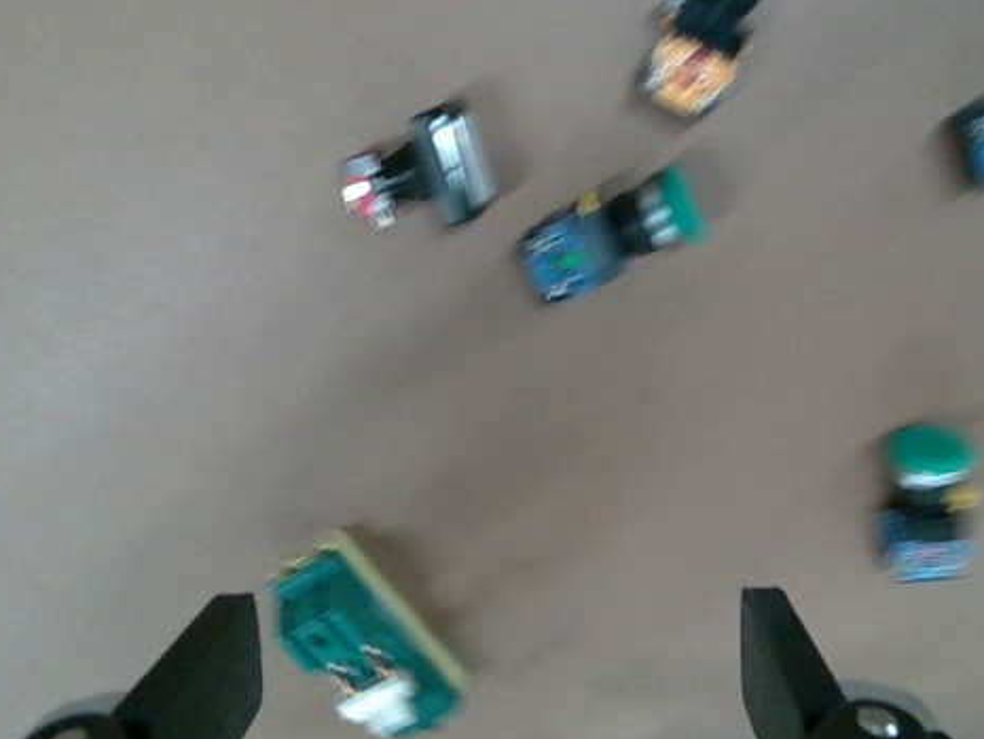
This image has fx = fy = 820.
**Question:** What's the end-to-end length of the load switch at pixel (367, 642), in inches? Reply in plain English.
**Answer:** The overall length of the load switch at pixel (367, 642) works out to 5 inches.

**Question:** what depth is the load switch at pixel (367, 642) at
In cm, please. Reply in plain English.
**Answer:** The distance between the lens and the load switch at pixel (367, 642) is 42 centimetres.

